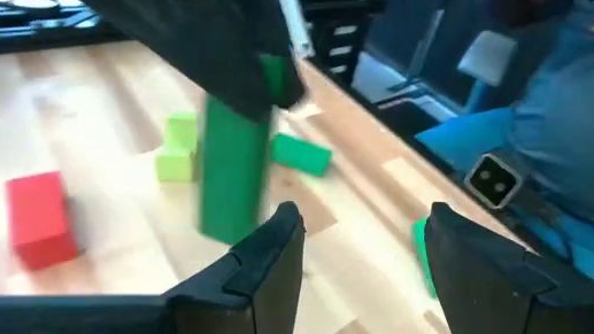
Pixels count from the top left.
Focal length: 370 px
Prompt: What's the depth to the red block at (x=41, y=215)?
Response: roughly 25.6 cm

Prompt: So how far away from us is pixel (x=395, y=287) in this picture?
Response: roughly 28.3 cm

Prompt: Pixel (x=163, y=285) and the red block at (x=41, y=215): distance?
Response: roughly 9.0 cm

